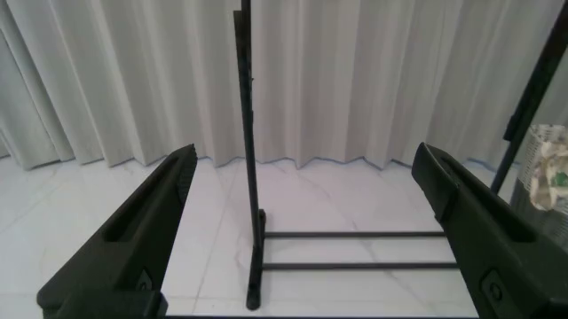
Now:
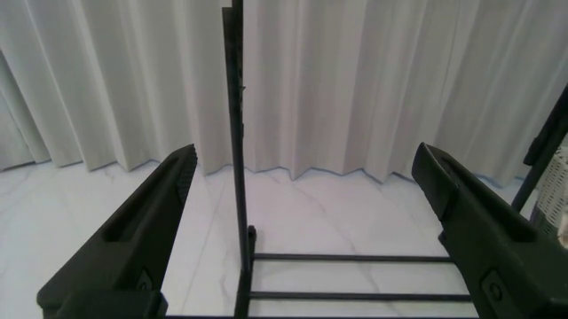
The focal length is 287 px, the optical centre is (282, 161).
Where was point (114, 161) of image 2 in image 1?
[132, 158]
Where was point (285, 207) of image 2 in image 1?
[291, 193]
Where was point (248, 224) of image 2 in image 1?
[259, 208]
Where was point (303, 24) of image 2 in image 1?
[303, 23]
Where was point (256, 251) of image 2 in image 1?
[267, 230]
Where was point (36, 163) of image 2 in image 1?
[62, 161]
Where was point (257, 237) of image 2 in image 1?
[267, 219]
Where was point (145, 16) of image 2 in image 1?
[159, 22]
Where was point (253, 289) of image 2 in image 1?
[265, 262]
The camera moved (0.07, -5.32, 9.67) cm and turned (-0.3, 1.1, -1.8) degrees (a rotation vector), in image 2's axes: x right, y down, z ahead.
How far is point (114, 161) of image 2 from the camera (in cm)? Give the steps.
Match in image 1: (132, 158)
Lens distortion: small
Corrected for the turn = (132, 158) rotated by (0.3, -1.1, 1.8) degrees = (125, 152)
Disparity in x = 125 - 114 = 11 px
Pixels from centre = 125 - 282 = -157 px
Depth = (focal length · move right - pixels from centre · move ahead) / disparity = (287 · 0.07 - (-157) · 9.67) / 11 = (20.09 - (-1518.19)) / 11 = 1538.28 / 11 = 139.8 cm
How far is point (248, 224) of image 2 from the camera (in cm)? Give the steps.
Match in image 1: (259, 208)
Lens distortion: small
Corrected for the turn = (259, 208) rotated by (0.3, -1.1, 1.8) degrees = (252, 206)
Disparity in y = 206 - 224 = -18 px
Pixels from centre = 206 - 161 = 45 px
Depth = (focal length · move down - pixels from centre · move ahead) / disparity = (287 · (-5.32) - 45 · 9.67) / (-18) = (-1526.84 - 435.15) / (-18) = -1961.99 / (-18) = 109.0 cm
